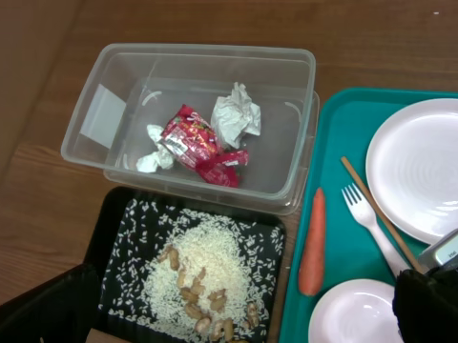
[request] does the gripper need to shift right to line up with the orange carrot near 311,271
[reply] yes
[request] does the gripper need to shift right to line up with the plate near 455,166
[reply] yes
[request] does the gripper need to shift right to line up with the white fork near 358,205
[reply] yes
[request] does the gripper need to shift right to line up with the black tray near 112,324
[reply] no
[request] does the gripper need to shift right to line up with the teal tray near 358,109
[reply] yes
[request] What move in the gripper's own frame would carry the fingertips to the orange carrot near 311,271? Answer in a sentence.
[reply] The fingertips will meet the orange carrot near 311,271 after a gripper-frame move of 0.074 meters right, 0.189 meters down and 0.202 meters forward.
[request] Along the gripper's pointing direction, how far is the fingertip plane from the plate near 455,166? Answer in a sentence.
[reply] Looking down the gripper's axis, the fingertips are behind the plate near 455,166 by 0.270 meters.
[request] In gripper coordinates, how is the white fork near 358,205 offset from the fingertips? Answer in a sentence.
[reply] In the end effector's frame, the offset from the fingertips to the white fork near 358,205 is 0.137 meters right, 0.135 meters down and 0.259 meters forward.
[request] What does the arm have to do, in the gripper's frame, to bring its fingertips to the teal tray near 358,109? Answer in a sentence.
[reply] The hand-frame displacement from the fingertips to the teal tray near 358,109 is 0.153 meters right, 0.038 meters down and 0.355 meters forward.
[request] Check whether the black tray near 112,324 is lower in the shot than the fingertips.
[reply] Yes.
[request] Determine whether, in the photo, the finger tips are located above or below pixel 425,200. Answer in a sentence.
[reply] The finger tips appear below pixel 425,200 in the photo.
